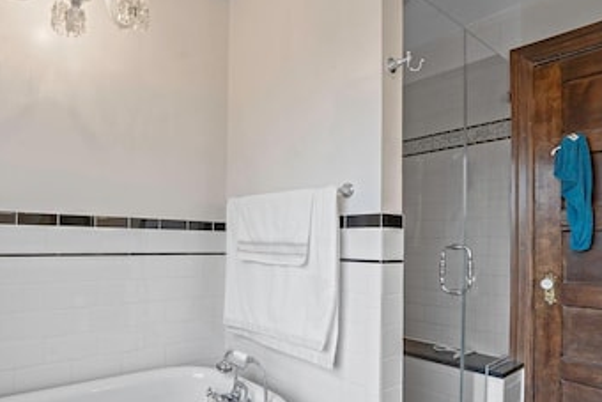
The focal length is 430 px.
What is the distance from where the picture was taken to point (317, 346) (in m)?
1.59

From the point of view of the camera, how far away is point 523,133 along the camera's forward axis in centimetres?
249

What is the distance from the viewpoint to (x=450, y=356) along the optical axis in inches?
94.6

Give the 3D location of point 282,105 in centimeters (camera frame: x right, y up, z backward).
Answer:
(-11, 42, -195)

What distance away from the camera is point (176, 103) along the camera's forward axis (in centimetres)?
203

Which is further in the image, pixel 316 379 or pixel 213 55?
pixel 213 55

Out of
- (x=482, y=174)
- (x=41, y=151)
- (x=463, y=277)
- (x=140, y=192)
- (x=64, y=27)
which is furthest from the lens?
(x=482, y=174)

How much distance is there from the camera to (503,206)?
2.56 m

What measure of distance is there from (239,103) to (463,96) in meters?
1.24

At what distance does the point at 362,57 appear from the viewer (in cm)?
164

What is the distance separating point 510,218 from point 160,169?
1873mm

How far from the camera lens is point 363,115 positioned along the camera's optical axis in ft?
5.31

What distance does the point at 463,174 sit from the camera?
8.06ft

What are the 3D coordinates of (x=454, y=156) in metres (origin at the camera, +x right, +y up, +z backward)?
(0.80, 0.23, -2.51)

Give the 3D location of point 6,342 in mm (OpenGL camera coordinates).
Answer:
(-1118, -535, -1422)

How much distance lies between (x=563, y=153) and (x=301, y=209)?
1.40 m

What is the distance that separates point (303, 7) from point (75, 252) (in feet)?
4.63

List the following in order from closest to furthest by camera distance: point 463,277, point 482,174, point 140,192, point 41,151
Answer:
point 41,151 → point 140,192 → point 463,277 → point 482,174

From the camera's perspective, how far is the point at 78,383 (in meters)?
1.54

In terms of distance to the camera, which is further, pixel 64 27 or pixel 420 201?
pixel 420 201

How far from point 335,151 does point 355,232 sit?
33 centimetres

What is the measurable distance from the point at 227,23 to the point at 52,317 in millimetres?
1683

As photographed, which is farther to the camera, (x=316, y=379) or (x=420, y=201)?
(x=420, y=201)
